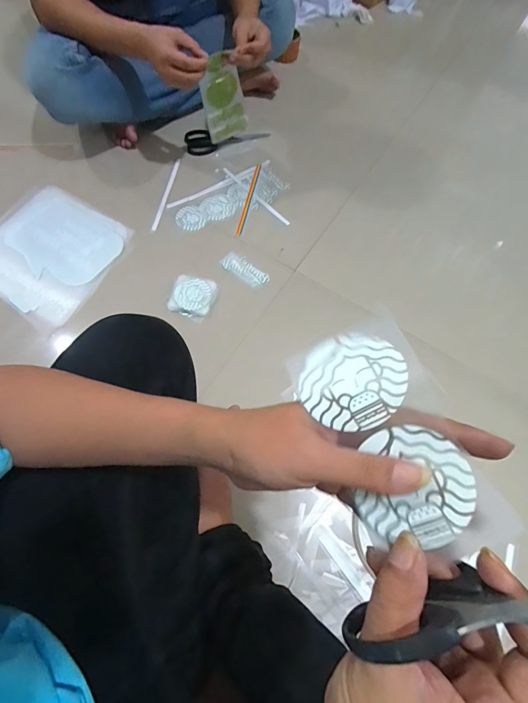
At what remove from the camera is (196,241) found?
783mm

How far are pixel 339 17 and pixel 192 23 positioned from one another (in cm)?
53.5

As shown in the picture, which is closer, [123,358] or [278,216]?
[123,358]

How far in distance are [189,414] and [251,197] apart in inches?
26.79

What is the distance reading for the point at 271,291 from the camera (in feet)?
2.333

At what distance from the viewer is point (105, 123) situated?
817 millimetres

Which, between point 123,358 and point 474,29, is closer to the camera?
point 123,358

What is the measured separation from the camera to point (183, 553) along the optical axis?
447 millimetres

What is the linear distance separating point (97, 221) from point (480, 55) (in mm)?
1754

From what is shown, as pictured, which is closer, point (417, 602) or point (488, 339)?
point (417, 602)

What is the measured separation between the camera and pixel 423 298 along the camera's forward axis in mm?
732

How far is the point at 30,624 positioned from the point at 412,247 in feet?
2.711

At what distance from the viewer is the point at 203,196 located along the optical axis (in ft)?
2.667

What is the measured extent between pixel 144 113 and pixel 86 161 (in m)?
0.175

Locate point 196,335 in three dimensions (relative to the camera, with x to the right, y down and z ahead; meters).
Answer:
(-0.124, -0.030, 0.675)

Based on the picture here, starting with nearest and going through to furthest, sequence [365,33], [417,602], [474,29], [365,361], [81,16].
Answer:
[417,602] < [365,361] < [81,16] < [365,33] < [474,29]

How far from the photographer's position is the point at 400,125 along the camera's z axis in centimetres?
105.0

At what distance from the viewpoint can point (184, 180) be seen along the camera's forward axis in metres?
0.830

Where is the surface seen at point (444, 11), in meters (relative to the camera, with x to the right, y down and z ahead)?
(0.767, -1.444, 1.547)

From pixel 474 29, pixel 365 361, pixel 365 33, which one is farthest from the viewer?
pixel 474 29

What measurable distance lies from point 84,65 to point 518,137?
5.896 feet

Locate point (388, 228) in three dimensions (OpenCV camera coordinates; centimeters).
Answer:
(27.6, -27.2, 80.6)

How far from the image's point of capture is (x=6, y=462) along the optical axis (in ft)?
0.995
